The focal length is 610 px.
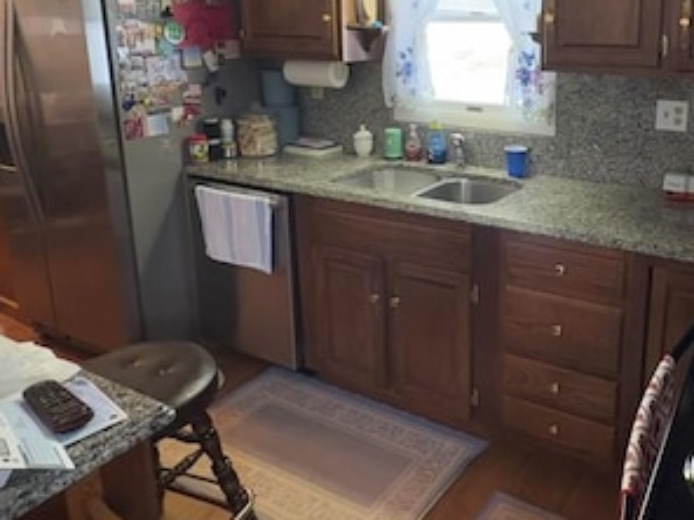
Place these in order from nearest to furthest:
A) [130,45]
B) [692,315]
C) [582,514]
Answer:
[692,315], [582,514], [130,45]

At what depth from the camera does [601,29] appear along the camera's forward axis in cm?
179

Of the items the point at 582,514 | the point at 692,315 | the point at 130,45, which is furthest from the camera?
the point at 130,45

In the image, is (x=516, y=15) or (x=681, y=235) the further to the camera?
(x=516, y=15)

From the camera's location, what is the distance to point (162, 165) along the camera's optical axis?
2.92 m

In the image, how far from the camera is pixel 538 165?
2402 mm

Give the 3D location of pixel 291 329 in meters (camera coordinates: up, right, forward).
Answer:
(-0.26, -0.19, 2.80)

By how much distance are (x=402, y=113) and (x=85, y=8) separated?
4.27ft

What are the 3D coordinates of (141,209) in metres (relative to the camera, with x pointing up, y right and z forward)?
(0.25, -0.82, 2.91)

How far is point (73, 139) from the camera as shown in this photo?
2.89 metres

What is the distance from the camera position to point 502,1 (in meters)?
2.29

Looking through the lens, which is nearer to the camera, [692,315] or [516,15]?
[692,315]

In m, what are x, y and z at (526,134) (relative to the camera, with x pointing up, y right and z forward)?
(0.51, 0.74, 2.40)

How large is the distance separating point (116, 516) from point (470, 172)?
70.1 inches

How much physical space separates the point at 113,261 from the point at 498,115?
5.70 feet

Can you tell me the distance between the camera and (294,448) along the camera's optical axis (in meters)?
2.49

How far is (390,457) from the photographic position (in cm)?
237

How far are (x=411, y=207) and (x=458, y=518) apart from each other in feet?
3.30

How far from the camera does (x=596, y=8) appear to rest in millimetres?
1774

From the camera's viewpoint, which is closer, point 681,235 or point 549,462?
point 681,235

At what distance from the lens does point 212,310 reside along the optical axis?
314cm

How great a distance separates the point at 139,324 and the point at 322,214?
103cm

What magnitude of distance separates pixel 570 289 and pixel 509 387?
47 cm
